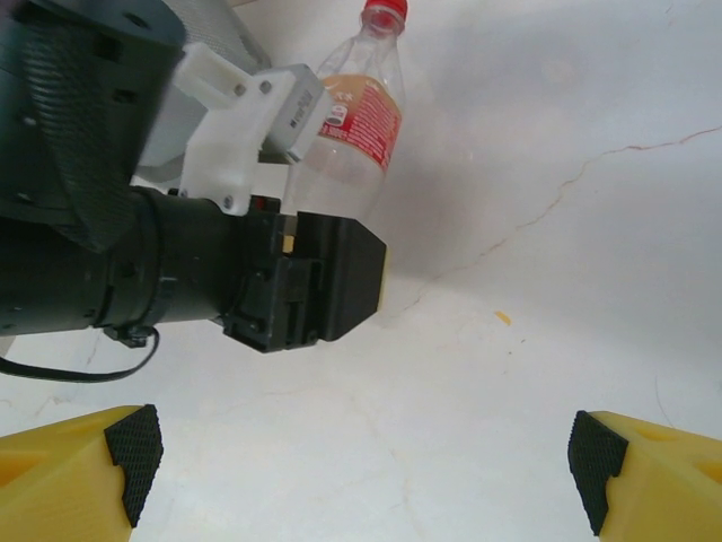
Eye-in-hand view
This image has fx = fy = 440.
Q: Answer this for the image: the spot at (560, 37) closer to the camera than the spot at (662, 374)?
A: No.
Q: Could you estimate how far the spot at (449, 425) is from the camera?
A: The camera is 25.6 centimeters from the spot at (449, 425).
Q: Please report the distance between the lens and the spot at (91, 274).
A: The depth is 14.9 centimeters.
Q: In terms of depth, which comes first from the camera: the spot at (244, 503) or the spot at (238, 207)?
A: The closer one is the spot at (238, 207).
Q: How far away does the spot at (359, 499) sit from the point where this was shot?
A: 26.5 centimeters from the camera.
